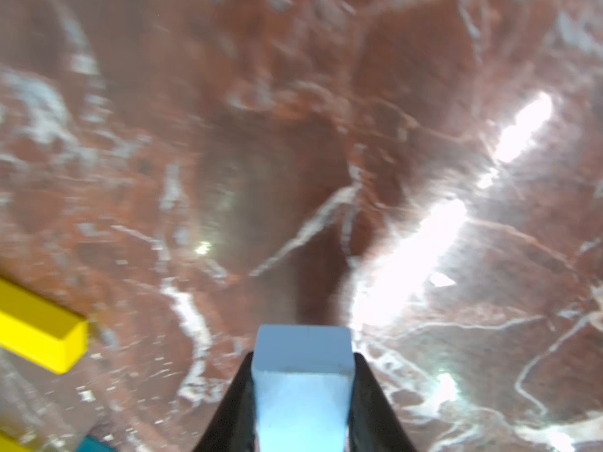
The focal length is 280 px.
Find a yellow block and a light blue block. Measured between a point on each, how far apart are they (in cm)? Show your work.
Yellow block: pixel (1, 312), depth ≈ 14.5 cm
Light blue block: pixel (304, 362), depth ≈ 7.7 cm
Gap in the image plane ≈ 15.6 cm
Depth gap = 14.5 − 7.7 = 6.8 cm
Distance = √(gap in the image plane² + depth gap²) = √(15.6² + 6.8²) = 17.0 cm
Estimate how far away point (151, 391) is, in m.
0.176
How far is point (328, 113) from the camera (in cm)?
8.6
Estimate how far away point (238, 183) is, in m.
0.103
